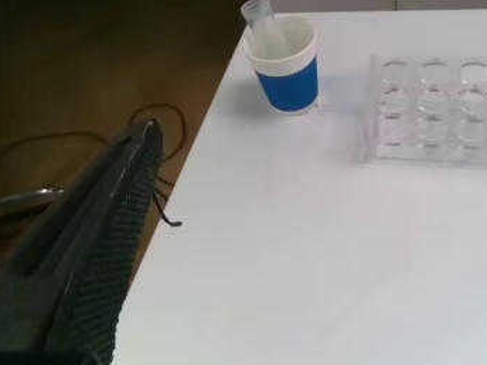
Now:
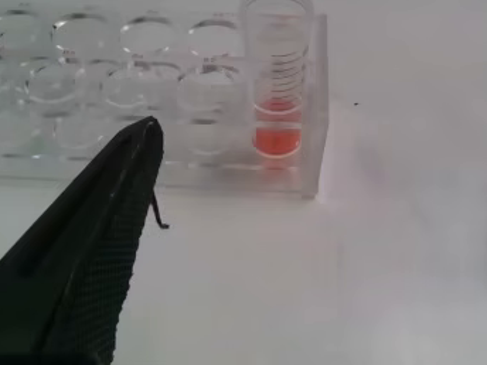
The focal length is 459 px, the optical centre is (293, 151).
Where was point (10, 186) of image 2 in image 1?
[426, 163]
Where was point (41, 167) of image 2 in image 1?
[444, 153]
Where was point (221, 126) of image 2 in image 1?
out of view
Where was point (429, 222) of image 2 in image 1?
out of view
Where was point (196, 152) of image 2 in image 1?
out of view
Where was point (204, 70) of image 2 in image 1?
out of view
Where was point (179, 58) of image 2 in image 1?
out of view
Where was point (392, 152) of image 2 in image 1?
out of view
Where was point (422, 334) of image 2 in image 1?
out of view
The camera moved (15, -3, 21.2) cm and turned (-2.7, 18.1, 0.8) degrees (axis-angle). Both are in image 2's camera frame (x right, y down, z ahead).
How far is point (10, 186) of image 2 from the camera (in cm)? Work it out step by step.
In image 1: (426, 163)
Lens distortion: small
Without the rotation = (426, 163) rotated by (2.7, -18.1, -0.8) degrees = (277, 140)
Shift in x = 277 - 10 = 267 px
Pixels from centre = 277 - 293 = -16 px
Depth = (focal length × move right - pixels from centre × move ahead) / shift = (459 × 15 - (-16) × 21.2) / 267 = (6885 - (-339.2)) / 267 = 7224.2 / 267 = 27.1 cm
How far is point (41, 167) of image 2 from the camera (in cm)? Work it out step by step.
In image 1: (444, 153)
Lens distortion: small
Without the rotation = (444, 153) rotated by (2.7, -18.1, -0.8) degrees = (294, 131)
Shift in x = 294 - 41 = 253 px
Pixels from centre = 294 - 293 = 1 px
Depth = (focal length × move right - pixels from centre × move ahead) / shift = (459 × 15 - 1 × 21.2) / 253 = (6885 - 21.2) / 253 = 6863.8 / 253 = 27.1 cm
